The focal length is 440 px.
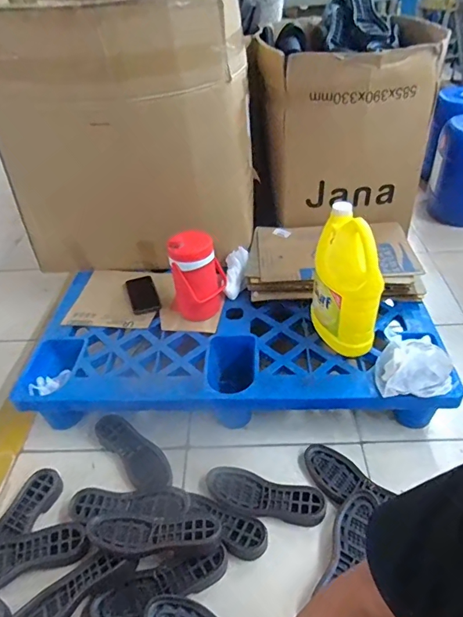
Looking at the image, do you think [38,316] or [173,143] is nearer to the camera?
[173,143]

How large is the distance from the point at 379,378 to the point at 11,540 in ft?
2.68

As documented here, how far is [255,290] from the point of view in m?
1.20

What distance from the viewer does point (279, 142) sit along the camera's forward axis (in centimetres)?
128.0

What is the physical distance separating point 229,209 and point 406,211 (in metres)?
0.54

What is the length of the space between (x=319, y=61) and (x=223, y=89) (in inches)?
9.83

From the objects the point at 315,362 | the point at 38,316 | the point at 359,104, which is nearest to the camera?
the point at 315,362

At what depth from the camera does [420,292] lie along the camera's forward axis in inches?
45.63

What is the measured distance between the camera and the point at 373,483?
2.923ft

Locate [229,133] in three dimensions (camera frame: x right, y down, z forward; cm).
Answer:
(-0.6, -43.4, 113.4)

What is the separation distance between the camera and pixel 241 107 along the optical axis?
1.16 m

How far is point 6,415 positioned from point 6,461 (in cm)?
15.6

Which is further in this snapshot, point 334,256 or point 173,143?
point 173,143

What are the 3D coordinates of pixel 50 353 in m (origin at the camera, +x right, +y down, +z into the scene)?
(-0.455, 0.115, 1.113)

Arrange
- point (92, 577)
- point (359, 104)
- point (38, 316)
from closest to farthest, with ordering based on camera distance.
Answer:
point (92, 577) → point (359, 104) → point (38, 316)

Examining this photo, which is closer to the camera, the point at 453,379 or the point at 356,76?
the point at 453,379

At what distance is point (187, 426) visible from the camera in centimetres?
109.0

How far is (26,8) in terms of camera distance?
2.986 feet

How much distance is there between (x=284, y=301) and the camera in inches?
47.72

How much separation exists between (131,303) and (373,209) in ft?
2.47

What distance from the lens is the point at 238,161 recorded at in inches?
47.01

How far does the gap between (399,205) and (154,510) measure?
1.07 metres

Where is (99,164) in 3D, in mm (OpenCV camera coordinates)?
(-318, -344, 1091)
